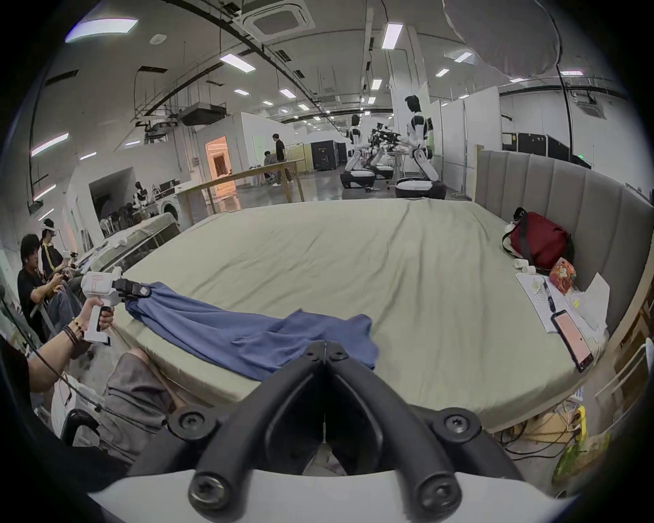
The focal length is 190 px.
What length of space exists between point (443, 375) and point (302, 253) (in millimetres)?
492

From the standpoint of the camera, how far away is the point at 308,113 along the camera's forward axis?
6.569m

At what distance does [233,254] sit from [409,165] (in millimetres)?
4890

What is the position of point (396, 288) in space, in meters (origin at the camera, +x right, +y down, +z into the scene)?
(0.155, 0.059, 0.406)

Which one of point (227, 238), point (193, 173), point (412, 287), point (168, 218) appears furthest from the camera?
point (193, 173)

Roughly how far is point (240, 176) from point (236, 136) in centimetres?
571.5

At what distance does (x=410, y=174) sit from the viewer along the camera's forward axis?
4.304 metres

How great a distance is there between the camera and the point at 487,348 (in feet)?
0.767

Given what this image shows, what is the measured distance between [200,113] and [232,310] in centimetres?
742.5

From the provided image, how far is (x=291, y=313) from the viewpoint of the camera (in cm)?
37.7

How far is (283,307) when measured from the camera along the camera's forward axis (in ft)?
1.299

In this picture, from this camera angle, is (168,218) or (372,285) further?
(168,218)

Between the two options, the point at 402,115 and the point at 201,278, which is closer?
the point at 201,278

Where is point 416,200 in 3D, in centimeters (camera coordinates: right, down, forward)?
(53.4, -36.4, 103.5)

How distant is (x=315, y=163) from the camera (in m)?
7.479

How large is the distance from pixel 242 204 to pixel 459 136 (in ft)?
16.181

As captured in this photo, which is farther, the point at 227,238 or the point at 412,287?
the point at 227,238

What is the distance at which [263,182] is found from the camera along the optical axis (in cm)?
667.5

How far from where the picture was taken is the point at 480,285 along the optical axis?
367 mm

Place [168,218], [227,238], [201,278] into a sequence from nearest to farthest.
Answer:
[201,278] → [227,238] → [168,218]

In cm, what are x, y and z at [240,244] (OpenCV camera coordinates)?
(-35.3, -7.1, 73.3)

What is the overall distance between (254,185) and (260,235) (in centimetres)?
698.4

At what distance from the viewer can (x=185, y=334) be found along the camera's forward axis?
312 millimetres
